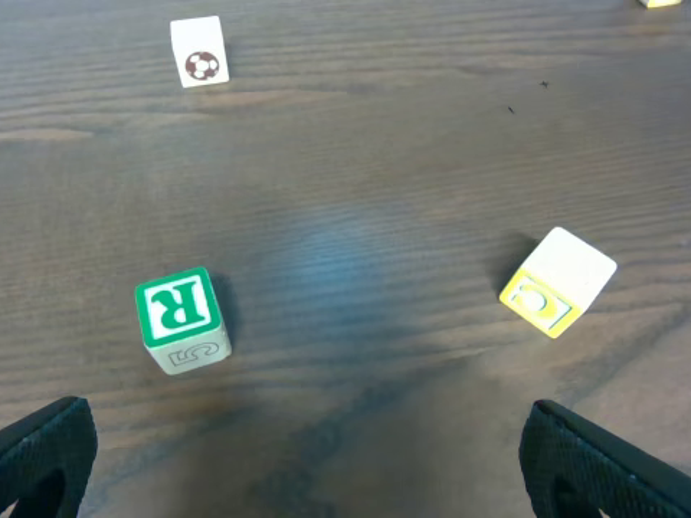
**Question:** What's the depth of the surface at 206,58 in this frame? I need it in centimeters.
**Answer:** That's 28.3 cm.

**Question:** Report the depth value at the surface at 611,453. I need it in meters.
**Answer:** Depth: 0.074 m.

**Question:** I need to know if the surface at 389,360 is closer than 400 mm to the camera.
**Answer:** yes

